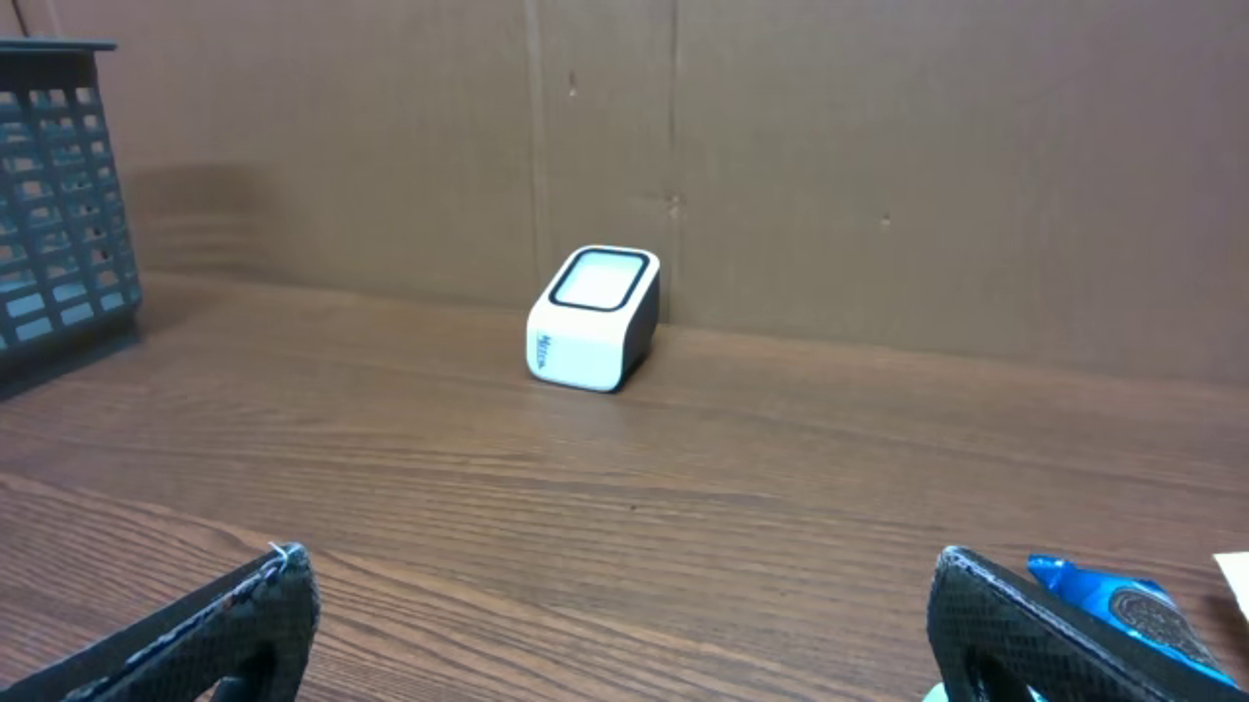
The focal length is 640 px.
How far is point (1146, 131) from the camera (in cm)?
47.5
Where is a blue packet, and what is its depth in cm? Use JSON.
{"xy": [1128, 603], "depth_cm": 26.9}
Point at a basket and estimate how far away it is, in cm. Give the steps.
Position in the image: (71, 293)
Edge pixels: (70, 41), (70, 346)
Span in the image = 346 - 41 = 305 px
Real span: about 26.4 cm
Depth = focal length * real span / span in the image = 640 * 26.4 / 305 = 55.4 cm
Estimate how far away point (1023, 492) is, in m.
0.399
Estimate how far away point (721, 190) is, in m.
0.596
